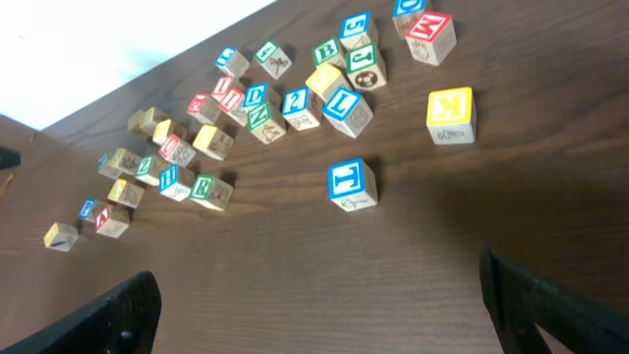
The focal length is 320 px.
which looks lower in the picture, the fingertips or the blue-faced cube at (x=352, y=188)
The fingertips
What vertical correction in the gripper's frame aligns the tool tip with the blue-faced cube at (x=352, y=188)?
Down 0.040 meters
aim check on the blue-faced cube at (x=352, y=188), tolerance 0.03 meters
Nope
